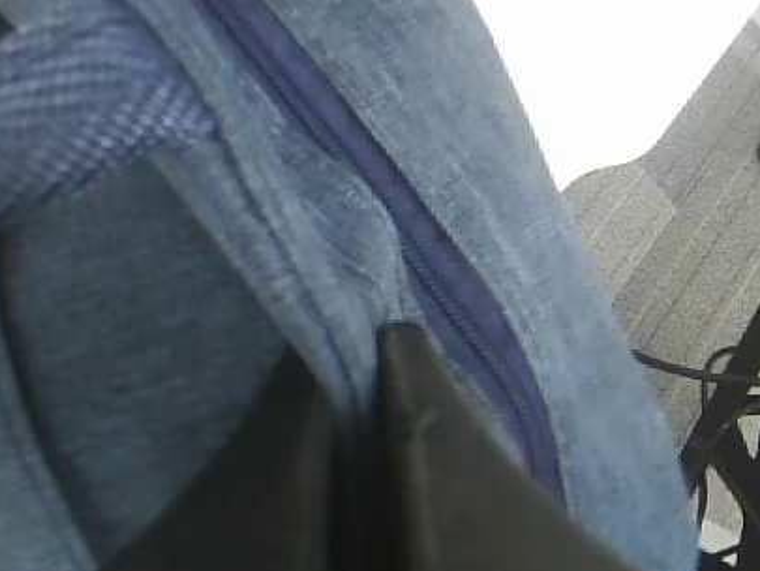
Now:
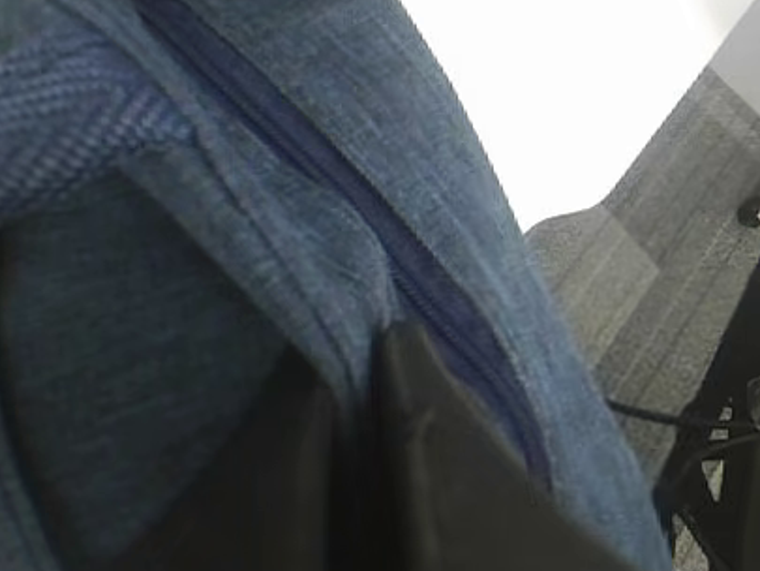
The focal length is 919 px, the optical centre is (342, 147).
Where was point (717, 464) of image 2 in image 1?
[755, 420]
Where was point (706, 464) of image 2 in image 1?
[742, 420]
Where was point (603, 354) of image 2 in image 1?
[617, 293]
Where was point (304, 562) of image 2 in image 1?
on the gripper
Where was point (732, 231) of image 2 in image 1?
[751, 170]
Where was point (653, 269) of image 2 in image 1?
[671, 208]
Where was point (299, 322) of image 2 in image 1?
moved
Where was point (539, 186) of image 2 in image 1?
[583, 138]
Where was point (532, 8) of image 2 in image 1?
out of view
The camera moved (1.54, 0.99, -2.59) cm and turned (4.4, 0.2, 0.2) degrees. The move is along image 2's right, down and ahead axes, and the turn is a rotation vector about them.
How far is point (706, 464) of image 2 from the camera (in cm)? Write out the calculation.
Match in image 1: (742, 420)
Lens distortion: small
With the camera's turn undone = (742, 420) rotated by (-4.4, -0.2, -0.2) degrees = (750, 497)
Shift in x = 750 − 706 = 44 px
Pixels from centre = 750 − 342 = 408 px
Depth = (focal length × move right − pixels from centre × move ahead) / shift = (919 × 1.54 − 408 × (-2.59)) / 44 = (1415.26 − (-1056.72)) / 44 = 2471.98 / 44 = 56.2 cm
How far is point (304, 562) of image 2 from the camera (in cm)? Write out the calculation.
Match in image 1: it moves with the camera, so can't triangulate
Depth ≈ 6.9 cm
